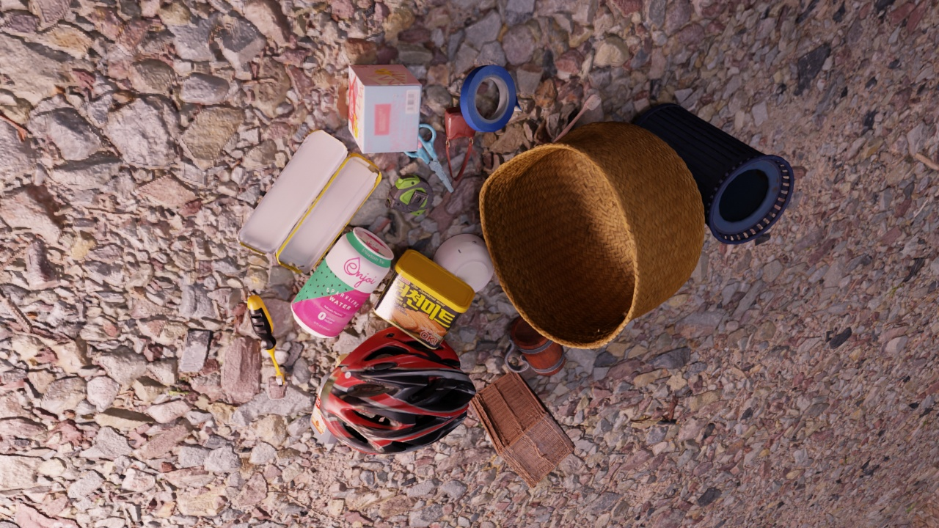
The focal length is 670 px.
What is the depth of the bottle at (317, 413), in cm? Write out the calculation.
Edges: (339, 355), (328, 448)
True span across the line of sight ~ 16.0 cm
Apparent span = sqrt((339 - 328)**2 + (448 - 355)**2) = 94 px
Distance from the camera = focal length * true span / apparent span = 670 * 16.0 / 94 = 114.0 cm
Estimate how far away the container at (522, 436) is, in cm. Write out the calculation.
Edges: (487, 386), (552, 470)
True span across the line of sight ~ 20.0 cm
Apparent span = sqrt((552 - 487)**2 + (470 - 386)**2) = 106 px
Distance from the camera = focal length * true span / apparent span = 670 * 20.0 / 106 = 126.4 cm
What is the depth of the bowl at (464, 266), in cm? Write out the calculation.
Edges: (444, 241), (492, 277)
True span across the line of sight ~ 10.0 cm
Apparent span = sqrt((492 - 444)**2 + (277 - 241)**2) = 60 px
Distance from the camera = focal length * true span / apparent span = 670 * 10.0 / 60 = 111.7 cm
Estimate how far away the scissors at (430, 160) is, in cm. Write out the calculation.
Edges: (405, 151), (452, 192)
True span across the line of sight ~ 9.4 cm
Apparent span = sqrt((452 - 405)**2 + (192 - 151)**2) = 62 px
Distance from the camera = focal length * true span / apparent span = 670 * 9.4 / 62 = 101.6 cm
